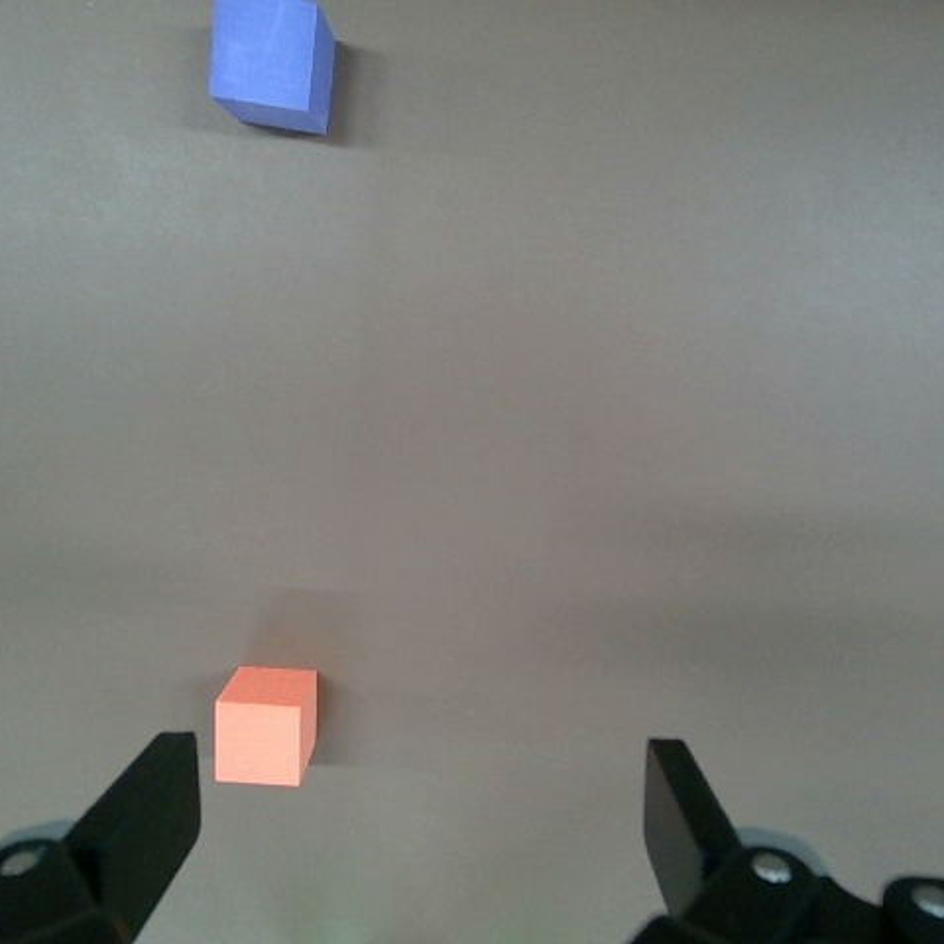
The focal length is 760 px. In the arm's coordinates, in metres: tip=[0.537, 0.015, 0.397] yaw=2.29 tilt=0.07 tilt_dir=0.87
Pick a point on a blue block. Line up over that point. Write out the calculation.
Blue block: at (270, 77)
Spot straight below the gripper: (453, 458)
Gap right in the image ≈ -0.105 m
Gap up in the image ≈ 0.240 m
Image right, in the arm's axes = (cos(yaw), sin(yaw)) = (cos(2.29), sin(2.29)) = (-0.659, 0.752)
Image up, in the arm's axes = (-sin(yaw), cos(yaw)) = (-0.752, -0.659)
Move = gap right × image right + gap up × image up = -0.105 × (-0.659, 0.752) + 0.240 × (-0.752, -0.659) = (-0.111, -0.237) m
Target = tip + move = (0.537, 0.015) + (-0.111, -0.237) = (0.426, -0.222) m
Length of the move = √((-0.111)² + (-0.237)²) = 0.262 m
Lined up already (within 0.02 m)? 0.262 ≥ 0.02, so no
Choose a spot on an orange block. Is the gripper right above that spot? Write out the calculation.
Orange block: at (266, 707)
Spot straight below the gripper: (453, 458)
Gap right in the image ≈ -0.134 m
Gap up in the image ≈ -0.170 m
Image right, in the arm's axes = (cos(yaw), sin(yaw)) = (cos(2.29), sin(2.29)) = (-0.659, 0.752)
Image up, in the arm's axes = (-sin(yaw), cos(yaw)) = (-0.752, -0.659)
Move = gap right × image right + gap up × image up = -0.134 × (-0.659, 0.752) + (-0.170) × (-0.752, -0.659) = (0.216, 0.011) m
Target = tip + move = (0.537, 0.015) + (0.216, 0.011) = (0.753, 0.026) m
Length of the move = √(0.216² + 0.011²) = 0.216 m
Lined up (within 0.02 m)? 0.216 ≥ 0.02, so no
